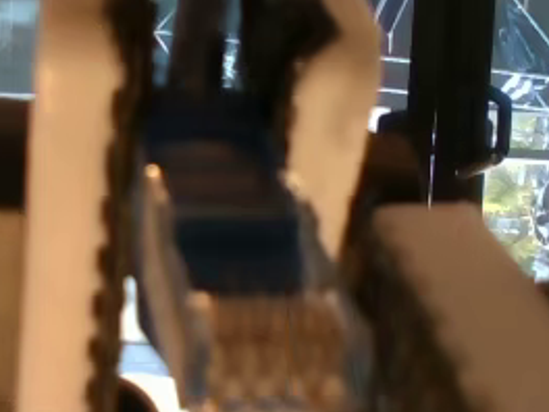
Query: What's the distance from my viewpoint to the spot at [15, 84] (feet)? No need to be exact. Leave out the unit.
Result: 9
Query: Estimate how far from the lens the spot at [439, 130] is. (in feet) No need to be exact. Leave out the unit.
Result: 8
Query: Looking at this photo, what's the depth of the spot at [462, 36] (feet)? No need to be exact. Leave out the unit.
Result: 8
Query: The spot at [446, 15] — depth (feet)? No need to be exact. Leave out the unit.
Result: 8
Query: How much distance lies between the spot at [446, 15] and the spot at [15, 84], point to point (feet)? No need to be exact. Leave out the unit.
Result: 3
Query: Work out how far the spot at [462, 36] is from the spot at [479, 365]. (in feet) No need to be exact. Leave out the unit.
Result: 8
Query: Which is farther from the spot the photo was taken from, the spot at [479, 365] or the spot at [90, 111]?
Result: spot at [90, 111]
